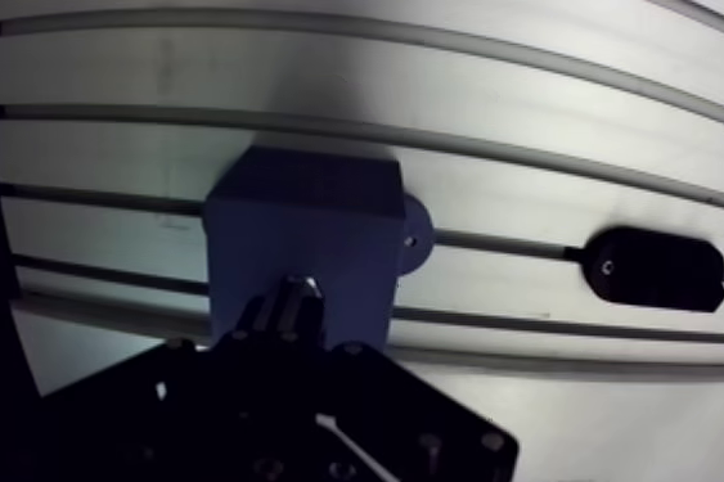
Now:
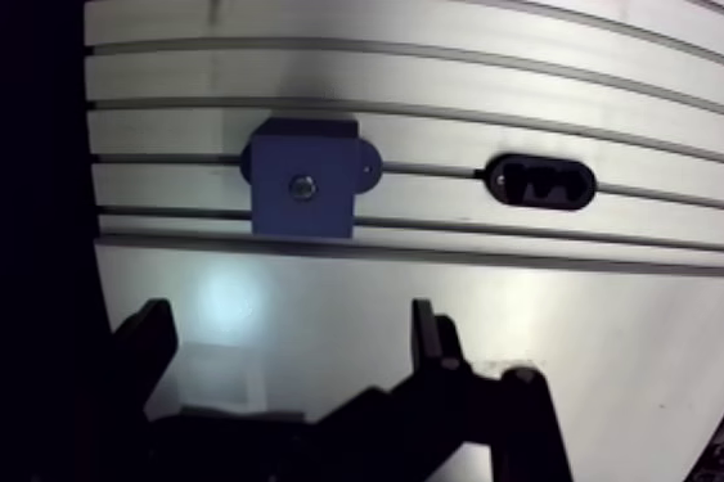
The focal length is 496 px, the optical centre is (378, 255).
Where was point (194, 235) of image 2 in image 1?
[143, 310]
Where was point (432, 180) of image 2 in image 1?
[505, 260]
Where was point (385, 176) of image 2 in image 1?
[436, 250]
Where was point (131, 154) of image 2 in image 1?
[54, 186]
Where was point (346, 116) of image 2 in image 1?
[379, 151]
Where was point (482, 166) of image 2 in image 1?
[581, 243]
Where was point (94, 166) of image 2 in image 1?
[4, 200]
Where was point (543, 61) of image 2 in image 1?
[686, 90]
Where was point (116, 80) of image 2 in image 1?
[29, 75]
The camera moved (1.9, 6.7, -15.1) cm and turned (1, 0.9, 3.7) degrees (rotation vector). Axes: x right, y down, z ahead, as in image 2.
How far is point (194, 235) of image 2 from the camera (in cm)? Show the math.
In image 1: (143, 310)
Lens distortion: too large to triangulate
Depth ≈ 42.9 cm
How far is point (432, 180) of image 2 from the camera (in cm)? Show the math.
In image 1: (505, 260)
Lens distortion: small
Corrected for the turn = (505, 260) rotated by (-1, -0.9, -3.7) degrees = (497, 261)
Disparity in y = 261 − 180 = 81 px
Pixels from centre = 261 − 255 = 6 px
Depth = (focal length × move down − pixels from centre × move ahead) ÷ disparity = (496 × 6.7 − 6 × (-15.1)) ÷ 81 = (3323.2 − (-90.6)) ÷ 81 = 3413.8 ÷ 81 = 42.1 cm
